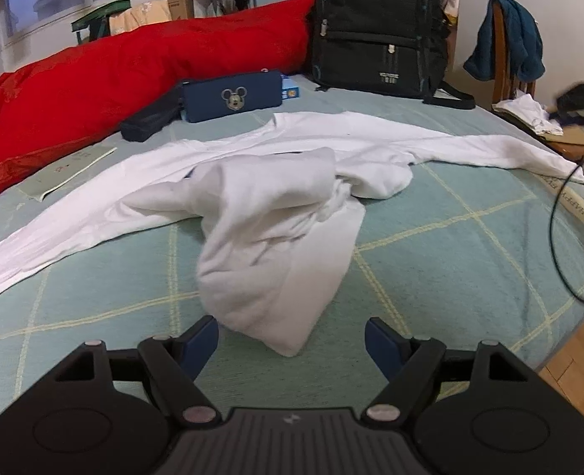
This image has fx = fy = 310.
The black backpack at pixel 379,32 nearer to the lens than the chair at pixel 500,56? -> Yes.
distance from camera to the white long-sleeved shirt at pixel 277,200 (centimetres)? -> 19.6 centimetres.
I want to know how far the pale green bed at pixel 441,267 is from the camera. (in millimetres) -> 254 millimetres.
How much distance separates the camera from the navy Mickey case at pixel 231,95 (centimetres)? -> 55.7 centimetres.
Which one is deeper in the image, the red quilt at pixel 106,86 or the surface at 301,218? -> The red quilt at pixel 106,86.
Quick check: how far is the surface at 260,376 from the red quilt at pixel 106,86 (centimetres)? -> 69.4 centimetres.
